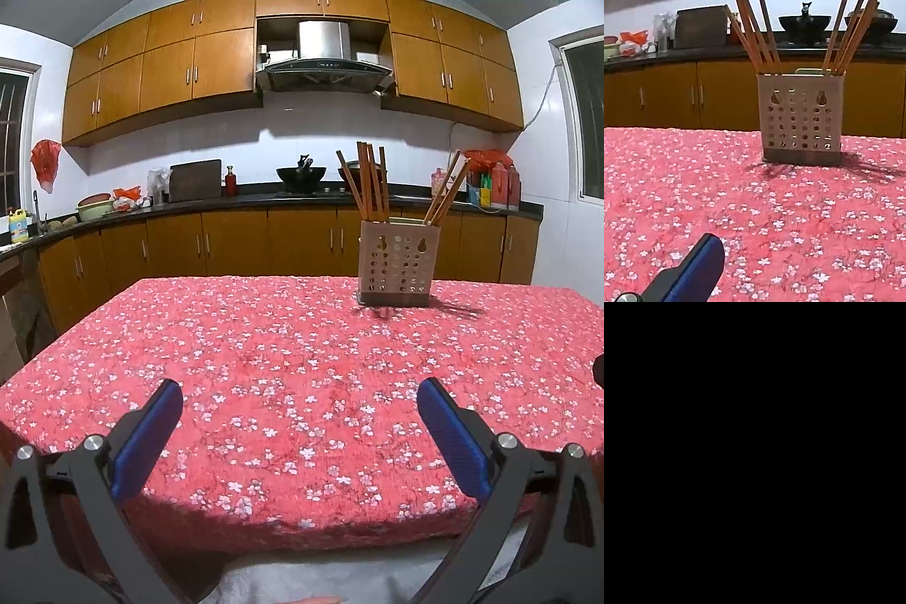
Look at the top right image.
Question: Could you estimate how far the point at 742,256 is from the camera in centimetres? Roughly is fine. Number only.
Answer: 30

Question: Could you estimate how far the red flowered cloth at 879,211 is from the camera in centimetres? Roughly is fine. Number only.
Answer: 34

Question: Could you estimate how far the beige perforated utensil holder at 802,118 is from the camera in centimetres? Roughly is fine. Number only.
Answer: 47

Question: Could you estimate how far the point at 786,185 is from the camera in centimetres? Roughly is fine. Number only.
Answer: 43

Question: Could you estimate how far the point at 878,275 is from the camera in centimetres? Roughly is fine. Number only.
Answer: 25

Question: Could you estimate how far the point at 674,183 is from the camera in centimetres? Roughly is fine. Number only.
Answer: 47

